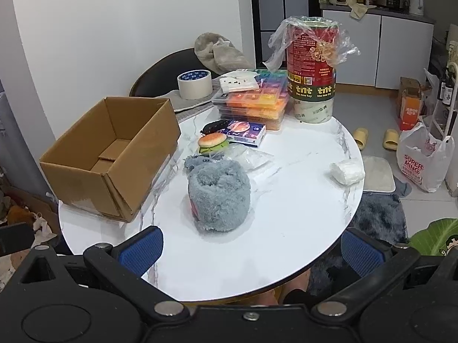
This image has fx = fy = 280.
Prompt: How wide do my fingers need to spread to hold the tape roll at x=195, y=85? Use a full sentence.
Response: Width-wise, the tape roll at x=195, y=85 comes in at 8.3 centimeters.

Prompt: How far does the cardboard box at x=112, y=182 lie from the point of view of this shot? Use a full sentence.
Response: The cardboard box at x=112, y=182 has a depth from the camera of 31.8 centimeters.

Prompt: Let me check the distance from the cardboard box at x=112, y=182 to the tape roll at x=195, y=85. Use a full sentence.
Response: distance from the cardboard box at x=112, y=182 to the tape roll at x=195, y=85 is roughly 38.6 centimeters

Prompt: How far does the tape roll at x=195, y=85 lie from the point of view of this shot? Use a full sentence.
Response: The tape roll at x=195, y=85 is at a depth of 63.8 centimeters.

